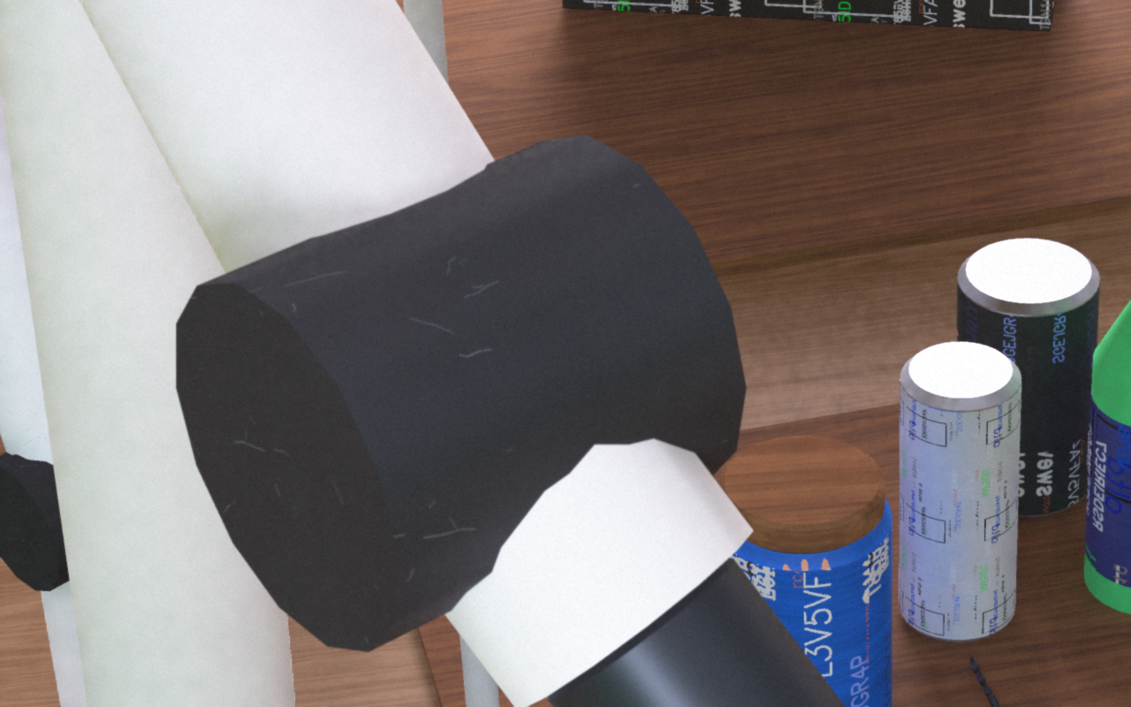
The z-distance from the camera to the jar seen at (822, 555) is 1.3 metres.
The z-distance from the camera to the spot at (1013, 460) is 1.4 metres.
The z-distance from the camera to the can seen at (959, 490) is 1.4 metres.
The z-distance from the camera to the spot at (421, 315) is 0.7 metres.
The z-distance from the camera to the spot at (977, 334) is 1.5 metres.
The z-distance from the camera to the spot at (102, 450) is 1.0 metres.
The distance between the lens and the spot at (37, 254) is 1.0 metres.
